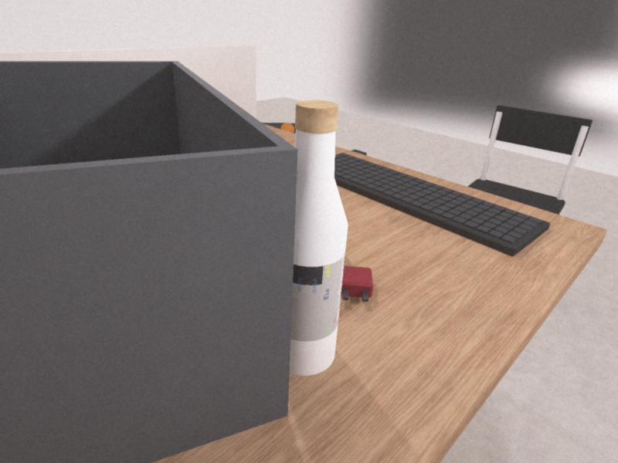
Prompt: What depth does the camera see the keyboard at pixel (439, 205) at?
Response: 69.6 cm, roughly.

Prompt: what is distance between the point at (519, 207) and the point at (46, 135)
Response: Roughly 72.5 cm in a straight line.

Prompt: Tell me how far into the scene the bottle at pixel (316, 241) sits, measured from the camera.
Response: 31.8 cm.

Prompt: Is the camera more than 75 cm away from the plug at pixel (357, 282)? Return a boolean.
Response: False

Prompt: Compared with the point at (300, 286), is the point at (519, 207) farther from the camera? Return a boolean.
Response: True

